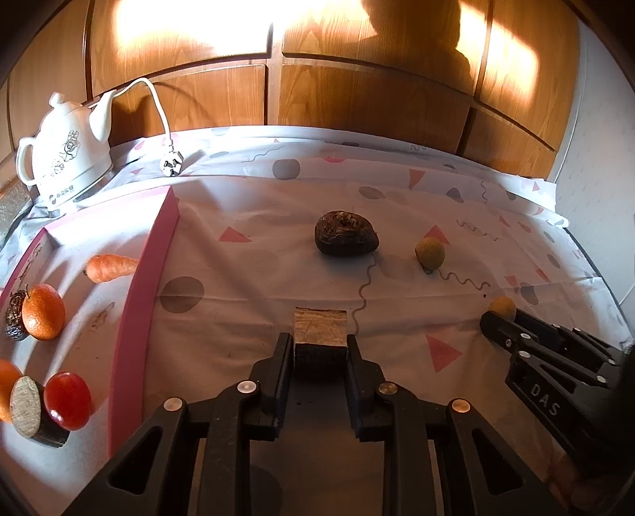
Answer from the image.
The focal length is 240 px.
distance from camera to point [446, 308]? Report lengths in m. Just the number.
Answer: 0.158
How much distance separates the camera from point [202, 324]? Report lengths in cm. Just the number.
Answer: 12.6
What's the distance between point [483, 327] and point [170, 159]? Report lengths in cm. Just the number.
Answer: 38.3
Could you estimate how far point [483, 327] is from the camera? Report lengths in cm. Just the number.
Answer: 14.5
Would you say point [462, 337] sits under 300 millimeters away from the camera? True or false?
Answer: true
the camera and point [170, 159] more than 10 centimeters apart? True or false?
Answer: true
